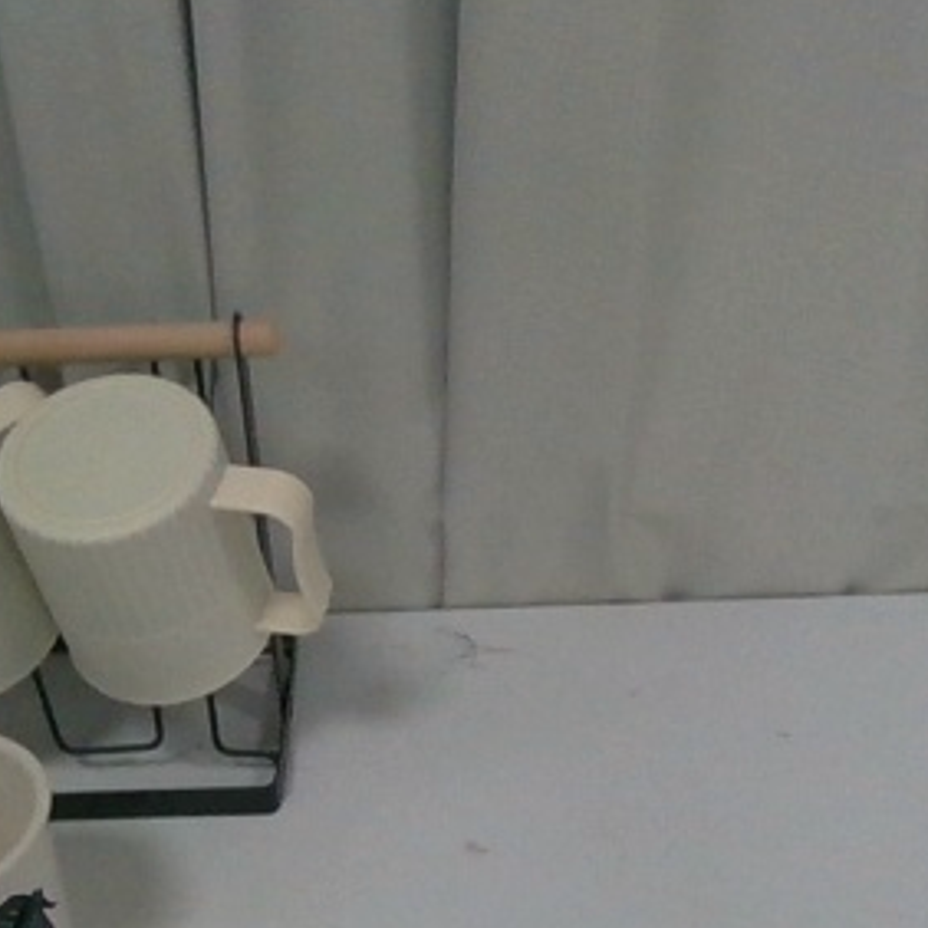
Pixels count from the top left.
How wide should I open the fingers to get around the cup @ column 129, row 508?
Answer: Looks like 8.9 centimetres.
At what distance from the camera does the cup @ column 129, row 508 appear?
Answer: That's 41.7 centimetres.
